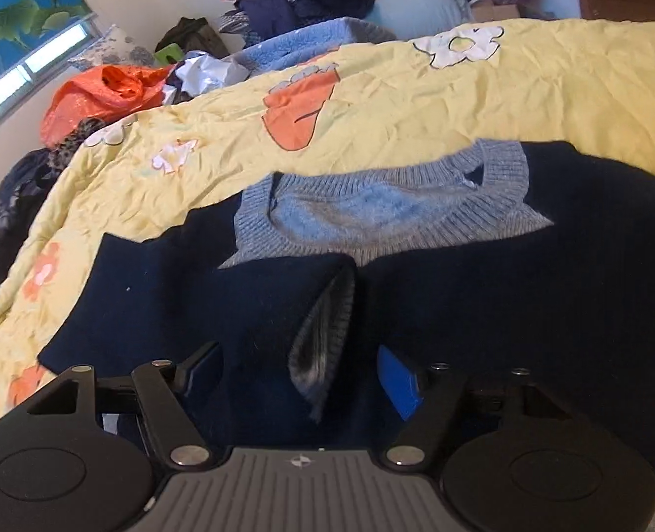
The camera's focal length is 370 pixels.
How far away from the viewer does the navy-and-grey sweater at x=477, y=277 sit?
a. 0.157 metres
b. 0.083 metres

a. 0.157 metres

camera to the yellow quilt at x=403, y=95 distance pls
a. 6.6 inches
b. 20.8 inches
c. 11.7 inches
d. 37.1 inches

c. 11.7 inches

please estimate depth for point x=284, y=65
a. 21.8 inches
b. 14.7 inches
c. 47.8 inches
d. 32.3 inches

a. 21.8 inches

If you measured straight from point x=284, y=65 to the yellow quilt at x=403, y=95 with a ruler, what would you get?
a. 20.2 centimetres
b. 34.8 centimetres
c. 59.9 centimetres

b. 34.8 centimetres

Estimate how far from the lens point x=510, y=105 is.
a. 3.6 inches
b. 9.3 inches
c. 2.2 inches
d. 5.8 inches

b. 9.3 inches

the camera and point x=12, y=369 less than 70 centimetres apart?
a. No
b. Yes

b. Yes

